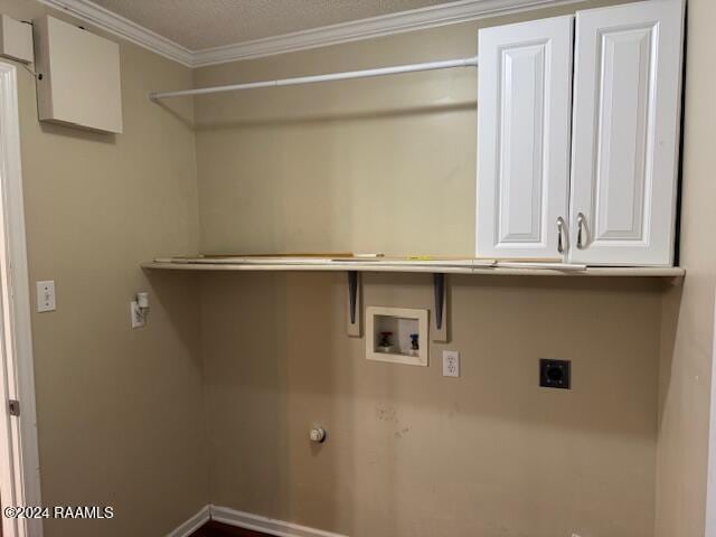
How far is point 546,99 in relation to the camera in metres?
1.48

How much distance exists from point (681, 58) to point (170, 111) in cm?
201

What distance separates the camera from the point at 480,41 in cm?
155

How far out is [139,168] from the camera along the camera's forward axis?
2.10 metres

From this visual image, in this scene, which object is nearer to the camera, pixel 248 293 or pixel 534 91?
pixel 534 91

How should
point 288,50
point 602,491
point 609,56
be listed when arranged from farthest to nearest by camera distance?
point 288,50, point 602,491, point 609,56

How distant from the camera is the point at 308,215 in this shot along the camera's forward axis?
86.7 inches

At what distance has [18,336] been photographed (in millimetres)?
1622

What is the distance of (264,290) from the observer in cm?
231

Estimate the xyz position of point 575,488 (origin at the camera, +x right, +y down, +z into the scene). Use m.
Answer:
(0.84, 0.85, 1.84)

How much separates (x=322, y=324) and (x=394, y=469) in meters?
0.71

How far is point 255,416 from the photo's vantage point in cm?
239

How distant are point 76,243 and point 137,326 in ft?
1.50

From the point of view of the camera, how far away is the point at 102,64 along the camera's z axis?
71.5 inches

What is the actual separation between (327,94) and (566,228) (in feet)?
3.94

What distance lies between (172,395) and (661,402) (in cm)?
206

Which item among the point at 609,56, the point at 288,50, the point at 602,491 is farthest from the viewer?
the point at 288,50

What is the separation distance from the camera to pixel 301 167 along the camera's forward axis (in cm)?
220

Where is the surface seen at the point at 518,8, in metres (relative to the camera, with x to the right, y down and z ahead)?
(0.60, -0.97, 1.78)

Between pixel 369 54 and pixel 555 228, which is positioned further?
pixel 369 54

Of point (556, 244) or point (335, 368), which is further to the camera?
point (335, 368)

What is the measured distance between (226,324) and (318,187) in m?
0.85

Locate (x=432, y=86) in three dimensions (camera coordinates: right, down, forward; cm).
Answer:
(30, -74, 195)
